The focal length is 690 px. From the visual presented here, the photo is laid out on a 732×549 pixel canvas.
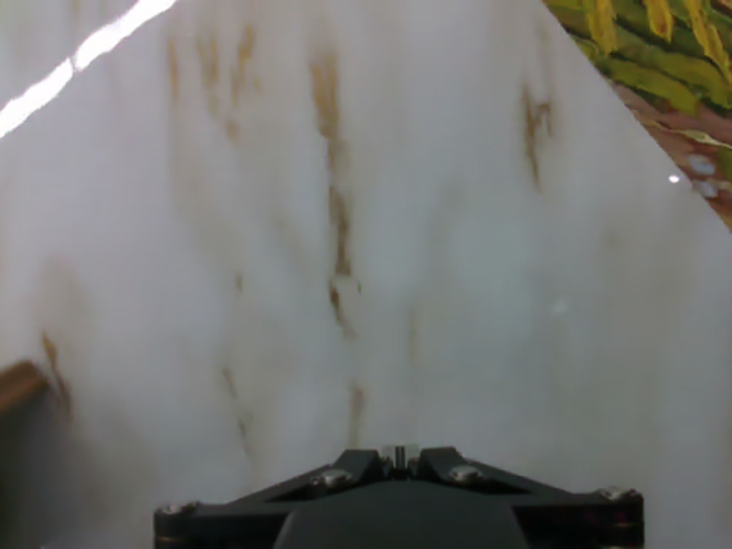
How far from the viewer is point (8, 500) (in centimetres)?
35.5

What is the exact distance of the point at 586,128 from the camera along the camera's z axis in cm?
29.0

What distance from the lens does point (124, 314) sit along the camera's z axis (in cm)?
34.1

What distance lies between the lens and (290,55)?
0.321 metres

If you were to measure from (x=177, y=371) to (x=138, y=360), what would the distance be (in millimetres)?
21

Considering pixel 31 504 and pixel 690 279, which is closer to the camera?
pixel 690 279

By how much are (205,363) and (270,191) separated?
87mm

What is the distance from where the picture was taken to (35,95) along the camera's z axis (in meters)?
0.351

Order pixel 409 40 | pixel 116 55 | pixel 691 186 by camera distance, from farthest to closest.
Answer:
pixel 116 55, pixel 409 40, pixel 691 186

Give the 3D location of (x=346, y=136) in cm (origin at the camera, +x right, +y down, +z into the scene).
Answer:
(-0.9, -6.3, 31.5)

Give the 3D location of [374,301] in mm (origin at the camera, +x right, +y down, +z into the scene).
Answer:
(4, 12, 312)

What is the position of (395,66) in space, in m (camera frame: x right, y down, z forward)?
(0.013, -0.094, 0.309)

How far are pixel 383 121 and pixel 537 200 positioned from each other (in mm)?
78

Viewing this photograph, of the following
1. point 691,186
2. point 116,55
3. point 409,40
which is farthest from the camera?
point 116,55

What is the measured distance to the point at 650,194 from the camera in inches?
11.18

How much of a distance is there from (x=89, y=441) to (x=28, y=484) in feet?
0.130

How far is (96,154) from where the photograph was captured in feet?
1.127

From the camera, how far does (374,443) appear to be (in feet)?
1.024

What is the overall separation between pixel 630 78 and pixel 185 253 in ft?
0.709

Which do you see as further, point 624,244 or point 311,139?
point 311,139

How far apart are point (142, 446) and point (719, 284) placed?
0.889 feet

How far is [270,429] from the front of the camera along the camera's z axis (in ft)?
1.063
